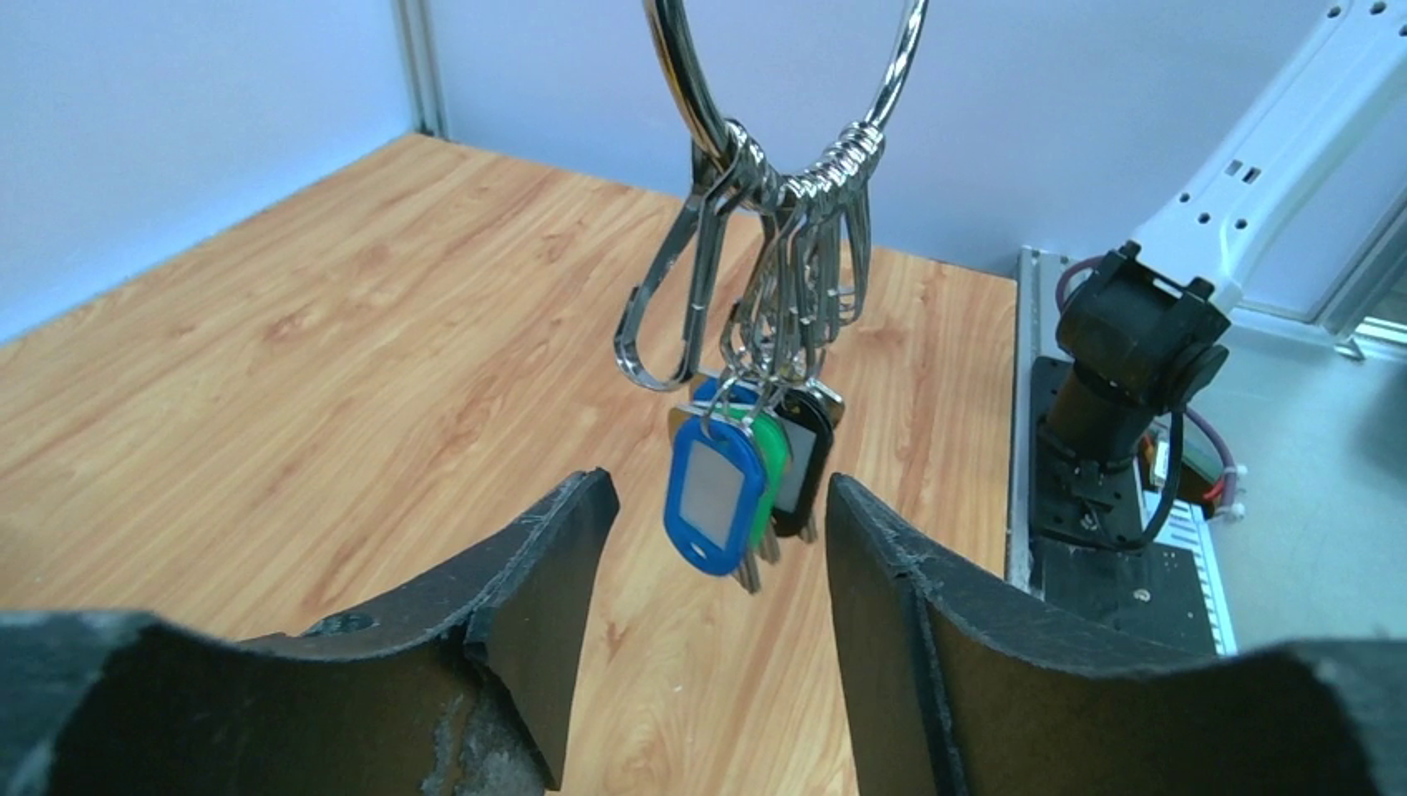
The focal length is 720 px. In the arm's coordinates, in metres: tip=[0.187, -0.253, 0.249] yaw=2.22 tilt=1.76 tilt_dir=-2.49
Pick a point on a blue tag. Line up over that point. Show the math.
Blue tag: at (715, 490)
Spot straight below the gripper: (709, 488)
Gap right in the image ≈ 0.000 m
Gap up in the image ≈ -0.003 m
Image right, in the arm's axes = (cos(yaw), sin(yaw)) = (cos(2.22), sin(2.22)) = (-0.605, 0.797)
Image up, in the arm's axes = (-sin(yaw), cos(yaw)) = (-0.797, -0.605)
Move = gap right × image right + gap up × image up = 0.000 × (-0.605, 0.797) + (-0.003) × (-0.797, -0.605) = (0.002, 0.002) m
Target = tip + move = (0.187, -0.253) + (0.002, 0.002) = (0.189, -0.251) m
Length of the move = √(0.002² + 0.002²) = 0.003 m
Lined up before moving (within 0.02 m)? 0.003 < 0.02, so yes
